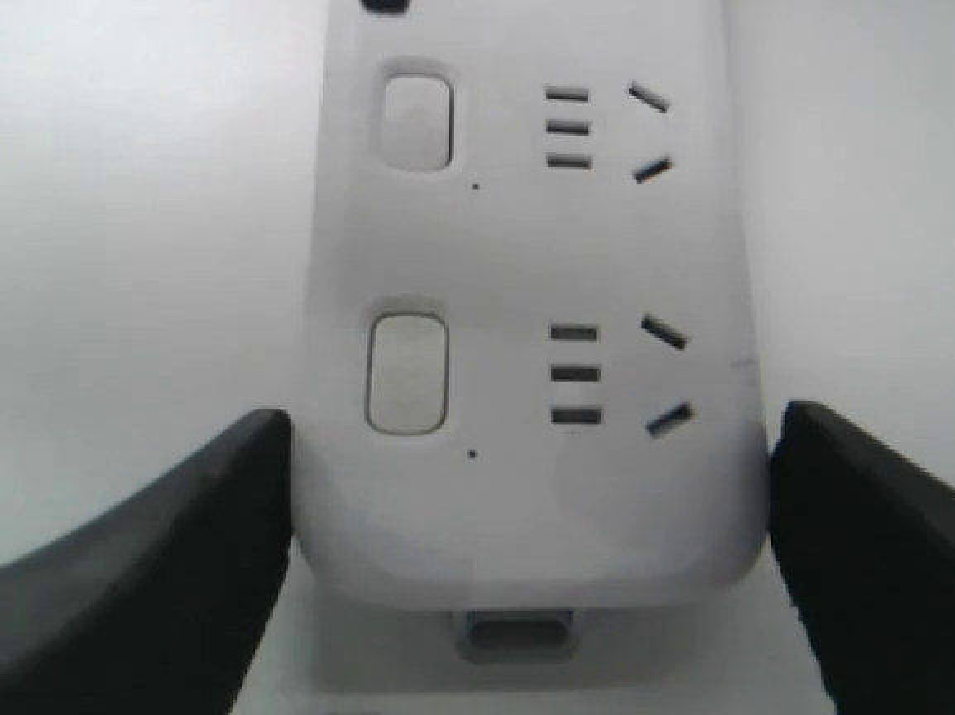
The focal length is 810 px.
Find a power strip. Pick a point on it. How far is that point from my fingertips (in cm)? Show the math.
Where the fingertips would meet: at (537, 497), depth: about 12.0 cm
Power strip: at (532, 432), depth: about 11.7 cm
Forward = object depth - fingertip depth = 11.7 - 12.0 = -0.3 cm
Right of the fingertips: about -0.1 cm
Down from the fingertips: about -1.0 cm
Total distance = sqrt(forward^2 + right^2 + down^2) = sqrt((-0.3)^2 + (-0.1)^2 + (-1.0)^2) = 1.0 cm
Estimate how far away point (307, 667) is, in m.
0.08
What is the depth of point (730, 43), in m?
0.18
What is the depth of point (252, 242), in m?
0.15
